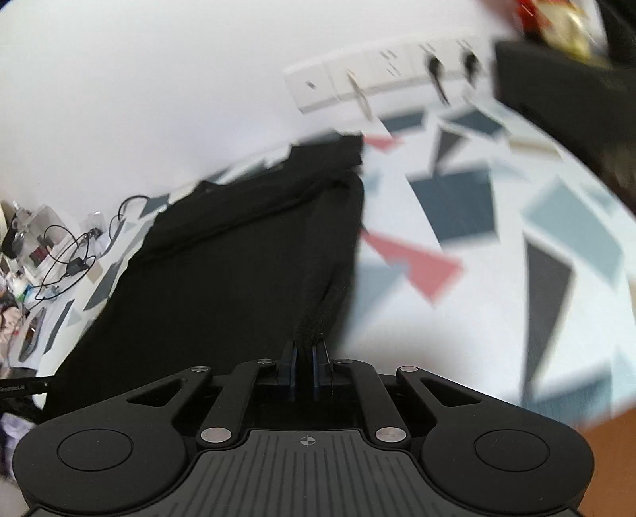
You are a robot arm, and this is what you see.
the table at pixel (477, 278) camera depth (inches) = 8.6
pixel (438, 188) camera depth (inches) = 12.5
pixel (331, 369) camera depth (inches) = 3.9
